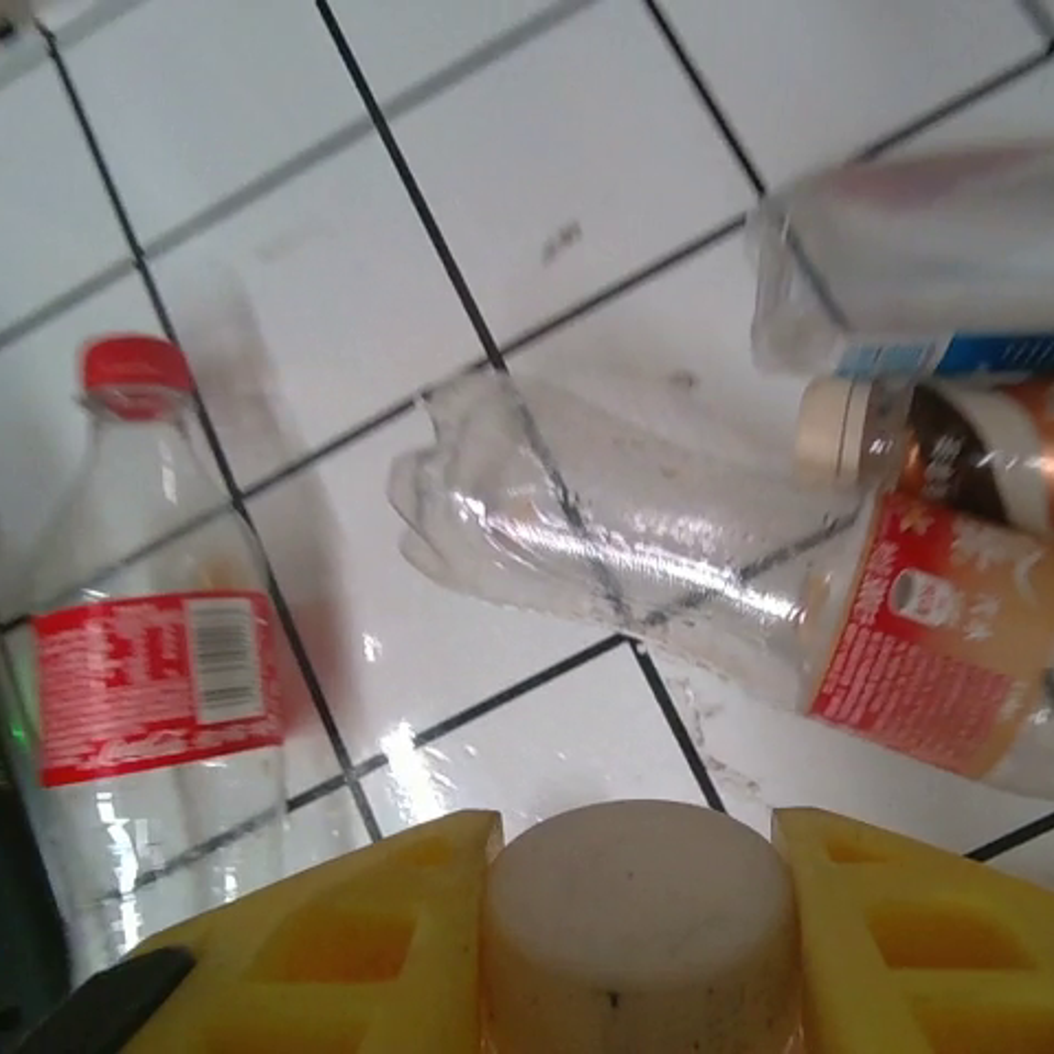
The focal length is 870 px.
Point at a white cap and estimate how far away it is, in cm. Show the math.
Position in the image: (835, 405)
Opposite edges: (797, 426), (864, 436)
Apparent size = √((864 - 797)² + (436 - 426)²) = 68 px
Physical size ≈ 1.8 cm
Depth = focal length · physical size / apparent size = 870 · 1.8 / 68 = 23.0 cm
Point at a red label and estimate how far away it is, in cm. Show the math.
Position in the image: (152, 681)
Opposite edges: (144, 599), (165, 765)
Apparent size = √((165 - 144)² + (765 - 599)²) = 167 px
Physical size ≈ 4.3 cm
Depth = focal length · physical size / apparent size = 870 · 4.3 / 167 = 22.4 cm
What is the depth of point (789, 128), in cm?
27.6
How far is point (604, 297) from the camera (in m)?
0.279
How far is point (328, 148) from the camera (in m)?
0.302
